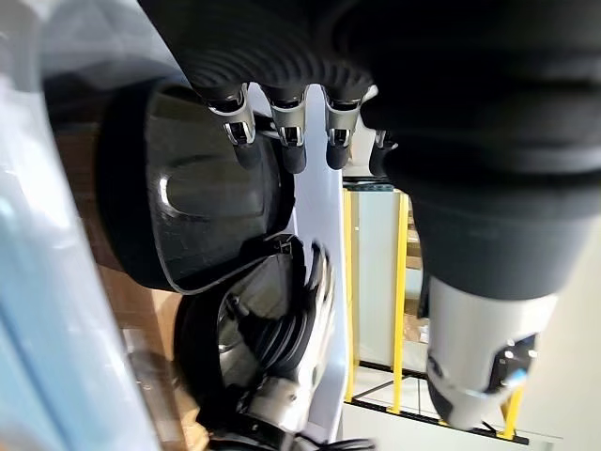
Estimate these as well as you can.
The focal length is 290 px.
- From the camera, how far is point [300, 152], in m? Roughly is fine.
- about 0.19 m
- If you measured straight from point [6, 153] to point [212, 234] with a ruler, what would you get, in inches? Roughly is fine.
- about 7 in
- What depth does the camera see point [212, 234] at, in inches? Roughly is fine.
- about 11 in
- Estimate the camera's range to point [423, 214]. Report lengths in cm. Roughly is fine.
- about 6 cm
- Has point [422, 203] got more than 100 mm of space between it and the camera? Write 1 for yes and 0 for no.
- 0
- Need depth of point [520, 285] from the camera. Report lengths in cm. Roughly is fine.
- about 6 cm
